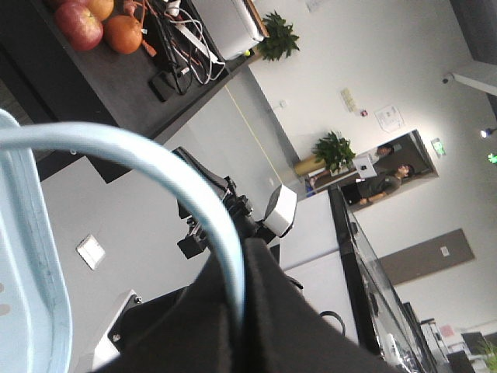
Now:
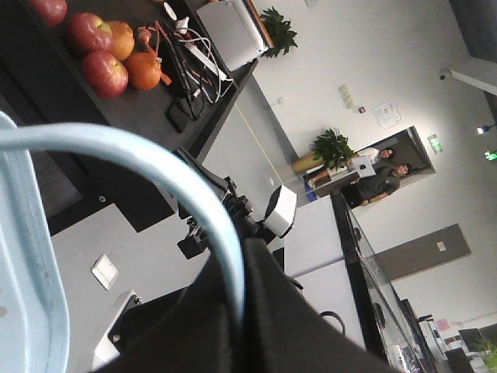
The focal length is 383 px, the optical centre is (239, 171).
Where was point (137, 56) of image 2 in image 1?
[116, 18]
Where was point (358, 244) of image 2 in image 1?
[354, 237]
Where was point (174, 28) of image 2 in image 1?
[164, 8]
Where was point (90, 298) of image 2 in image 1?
[76, 276]
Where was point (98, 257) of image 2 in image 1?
[84, 237]
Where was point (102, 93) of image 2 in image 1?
[75, 44]
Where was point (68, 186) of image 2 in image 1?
hidden
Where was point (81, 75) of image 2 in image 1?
[49, 17]
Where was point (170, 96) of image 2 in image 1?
[154, 68]
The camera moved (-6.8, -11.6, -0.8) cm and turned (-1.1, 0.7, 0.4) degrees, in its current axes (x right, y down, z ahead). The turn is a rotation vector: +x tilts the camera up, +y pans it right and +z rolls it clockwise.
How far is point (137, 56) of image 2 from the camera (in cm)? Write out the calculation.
Match in image 1: (116, 18)
Lens distortion: small
Corrected for the turn = (116, 18) rotated by (1.1, -0.7, -0.4) degrees = (109, 10)
Parallax in y = 10 - 56 = -46 px
Pixels from centre = 10 - 171 = -161 px
Depth = (focal length * move down - pixels from centre * move ahead) / parallax = (383 * (-11.6) - (-161) * (-0.8)) / (-46) = (-4442.8 - 128.8) / (-46) = -4571.6 / (-46) = 99.4 cm
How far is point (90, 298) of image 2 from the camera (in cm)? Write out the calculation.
Match in image 1: (76, 276)
Lens distortion: small
Corrected for the turn = (76, 276) rotated by (1.1, -0.7, -0.4) degrees = (72, 270)
Parallax in y = 270 - 298 = -28 px
Pixels from centre = 270 - 171 = 99 px
Depth = (focal length * move down - pixels from centre * move ahead) / parallax = (383 * (-11.6) - 99 * (-0.8)) / (-28) = (-4442.8 - (-79.2)) / (-28) = -4363.6 / (-28) = 155.8 cm
